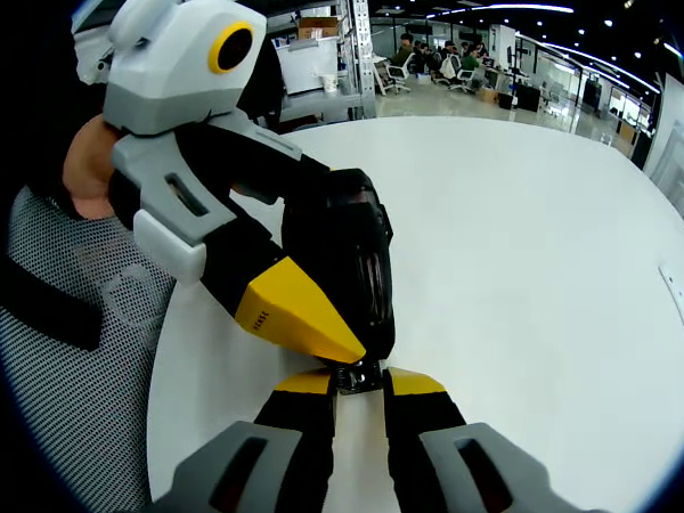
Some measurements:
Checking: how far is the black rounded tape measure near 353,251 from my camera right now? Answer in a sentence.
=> The camera is 9.2 cm from the black rounded tape measure near 353,251.
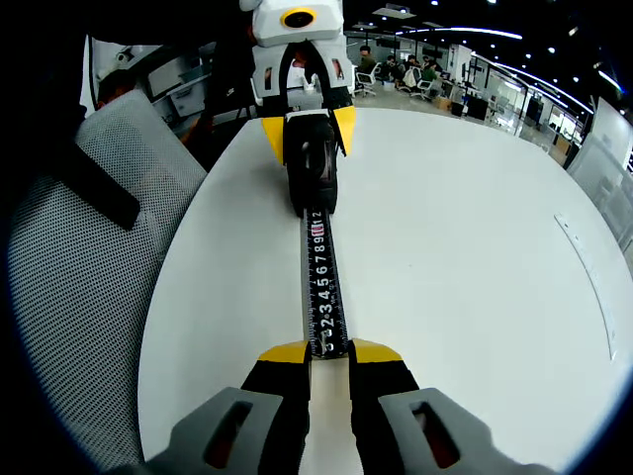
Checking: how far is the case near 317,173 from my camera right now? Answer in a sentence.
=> The camera is 17.0 cm from the case near 317,173.
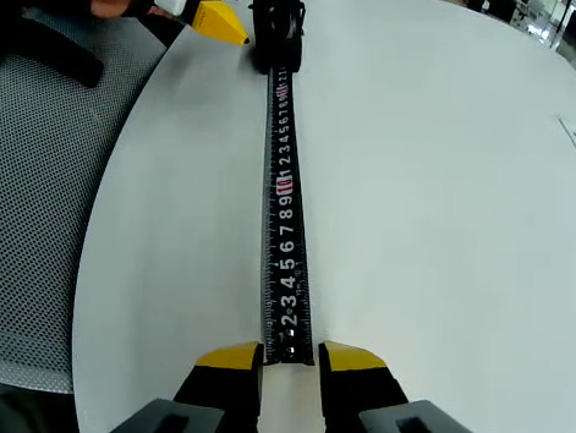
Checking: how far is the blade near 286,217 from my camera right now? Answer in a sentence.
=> The camera is 14.7 cm from the blade near 286,217.
